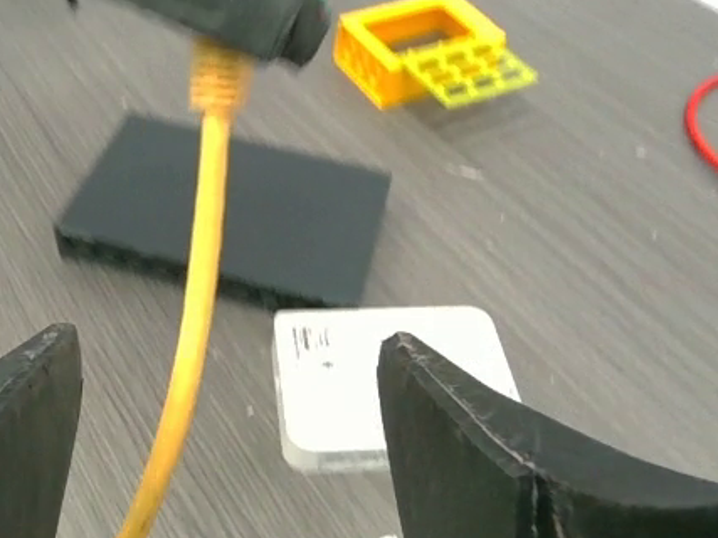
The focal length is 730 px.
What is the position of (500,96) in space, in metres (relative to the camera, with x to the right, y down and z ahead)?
(0.094, -0.118, 0.517)

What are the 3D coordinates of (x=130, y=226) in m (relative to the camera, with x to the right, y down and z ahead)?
(-0.115, -0.022, 0.353)

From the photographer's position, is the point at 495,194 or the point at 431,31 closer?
the point at 495,194

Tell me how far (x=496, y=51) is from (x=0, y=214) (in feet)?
1.077

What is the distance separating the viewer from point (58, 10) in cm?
51.2

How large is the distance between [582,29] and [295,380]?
0.415 metres

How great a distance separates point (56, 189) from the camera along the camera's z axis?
39.5 cm

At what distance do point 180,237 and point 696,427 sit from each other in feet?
0.849

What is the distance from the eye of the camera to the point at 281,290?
34.5 cm

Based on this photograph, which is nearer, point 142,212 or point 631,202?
point 142,212

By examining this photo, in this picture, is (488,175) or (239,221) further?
(488,175)

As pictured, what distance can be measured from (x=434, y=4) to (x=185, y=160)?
0.237m

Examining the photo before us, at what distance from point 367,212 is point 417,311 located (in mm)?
70

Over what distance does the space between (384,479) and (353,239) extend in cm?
12.0

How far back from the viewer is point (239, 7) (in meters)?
0.133

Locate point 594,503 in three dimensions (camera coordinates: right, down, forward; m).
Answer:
(0.019, 0.019, 0.064)

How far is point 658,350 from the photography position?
39.1 centimetres

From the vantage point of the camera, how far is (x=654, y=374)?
381 mm

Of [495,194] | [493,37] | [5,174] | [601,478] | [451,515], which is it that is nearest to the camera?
[601,478]

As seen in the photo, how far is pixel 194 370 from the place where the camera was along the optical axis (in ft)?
0.490

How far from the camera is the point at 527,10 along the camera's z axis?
60.2 cm

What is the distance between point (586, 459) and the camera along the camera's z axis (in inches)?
3.35

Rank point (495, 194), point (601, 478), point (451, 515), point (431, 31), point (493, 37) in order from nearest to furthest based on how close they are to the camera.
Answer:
point (601, 478) → point (451, 515) → point (495, 194) → point (493, 37) → point (431, 31)
